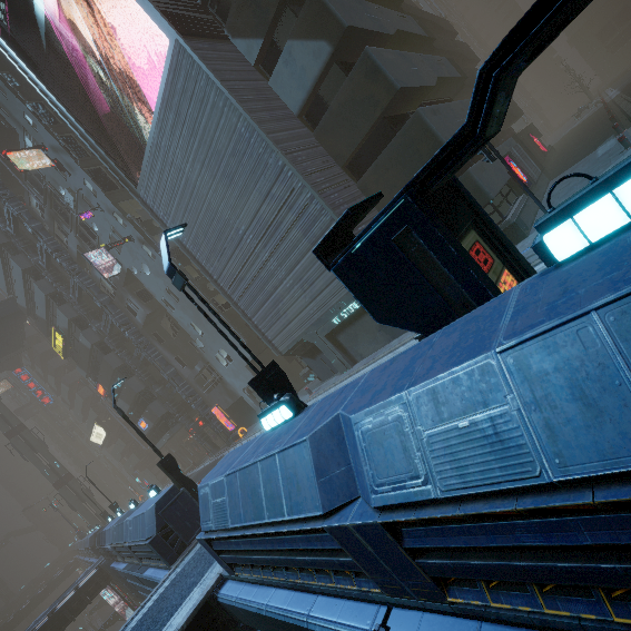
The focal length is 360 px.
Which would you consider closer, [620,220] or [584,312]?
[584,312]

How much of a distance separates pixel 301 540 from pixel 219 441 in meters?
34.9

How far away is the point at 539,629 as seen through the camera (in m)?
2.81

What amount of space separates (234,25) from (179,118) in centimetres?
466

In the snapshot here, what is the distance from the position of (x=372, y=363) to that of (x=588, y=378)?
13879 millimetres

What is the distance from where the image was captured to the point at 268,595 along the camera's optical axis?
640 centimetres

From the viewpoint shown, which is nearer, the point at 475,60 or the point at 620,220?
the point at 620,220

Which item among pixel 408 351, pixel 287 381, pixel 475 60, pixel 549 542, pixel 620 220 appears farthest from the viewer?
pixel 475 60

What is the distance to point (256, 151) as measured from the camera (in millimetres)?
15192

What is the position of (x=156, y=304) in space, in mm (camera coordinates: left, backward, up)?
(13839, -31795, 878)

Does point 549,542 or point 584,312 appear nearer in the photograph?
point 584,312

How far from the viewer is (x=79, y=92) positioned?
22630mm

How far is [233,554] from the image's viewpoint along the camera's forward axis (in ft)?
23.4

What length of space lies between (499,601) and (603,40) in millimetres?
105835

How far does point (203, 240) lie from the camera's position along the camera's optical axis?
19.8 metres

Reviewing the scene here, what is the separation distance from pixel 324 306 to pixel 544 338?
14915 mm

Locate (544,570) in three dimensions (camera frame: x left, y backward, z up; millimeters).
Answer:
(-1699, -2482, -1890)

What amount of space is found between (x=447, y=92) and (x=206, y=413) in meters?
28.6

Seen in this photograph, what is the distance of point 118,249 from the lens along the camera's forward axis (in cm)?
2857

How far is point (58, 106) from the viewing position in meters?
21.2

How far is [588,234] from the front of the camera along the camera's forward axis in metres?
2.73

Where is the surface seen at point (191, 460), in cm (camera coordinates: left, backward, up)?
(1501, -4335, -1778)

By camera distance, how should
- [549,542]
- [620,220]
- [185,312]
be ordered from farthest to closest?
[185,312] > [620,220] > [549,542]
